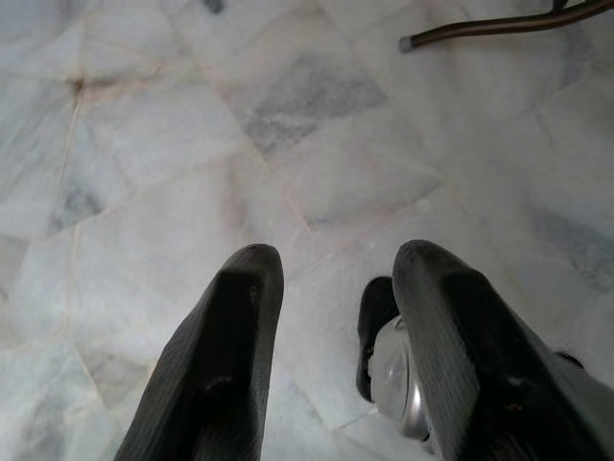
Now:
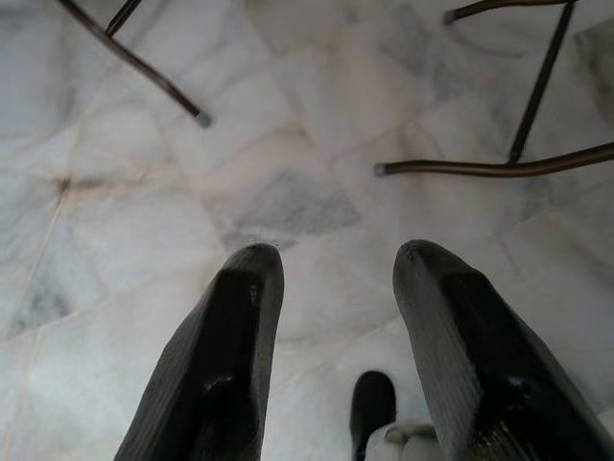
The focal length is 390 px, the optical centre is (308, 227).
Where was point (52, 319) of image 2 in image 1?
[86, 216]
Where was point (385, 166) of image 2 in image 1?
[410, 39]
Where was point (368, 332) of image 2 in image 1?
[399, 210]
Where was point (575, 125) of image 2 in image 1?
out of view
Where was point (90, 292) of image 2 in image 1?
[119, 189]
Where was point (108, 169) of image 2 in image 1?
[121, 66]
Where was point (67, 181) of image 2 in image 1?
[80, 82]
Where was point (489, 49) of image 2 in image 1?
out of view
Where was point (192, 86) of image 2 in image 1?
out of view
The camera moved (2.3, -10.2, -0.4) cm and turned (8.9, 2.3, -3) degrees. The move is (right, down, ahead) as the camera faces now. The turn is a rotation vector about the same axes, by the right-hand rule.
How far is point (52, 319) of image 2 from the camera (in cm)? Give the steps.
Same point in image 1: (86, 216)
Lens distortion: small
Corrected for the turn = (86, 216) rotated by (-8.9, -2.3, 3) degrees = (63, 265)
Parallax in y = 265 - 319 = -54 px
Pixels from centre = 265 - 227 = 38 px
Depth = (focal length * move down - pixels from centre * move ahead) / parallax = (390 * (-10.2) - 38 * (-0.4)) / (-54) = (-3978 - (-15.2)) / (-54) = -3962.8 / (-54) = 73.4 cm
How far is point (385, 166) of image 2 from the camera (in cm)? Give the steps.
Same point in image 1: (410, 39)
Lens distortion: small
Corrected for the turn = (410, 39) rotated by (-8.9, -2.3, 3) degrees = (396, 115)
Parallax in y = 115 - 166 = -51 px
Pixels from centre = 115 - 227 = -112 px
Depth = (focal length * move down - pixels from centre * move ahead) / parallax = (390 * (-10.2) - (-112) * (-0.4)) / (-51) = (-3978 - 44.8) / (-51) = -4022.8 / (-51) = 78.9 cm
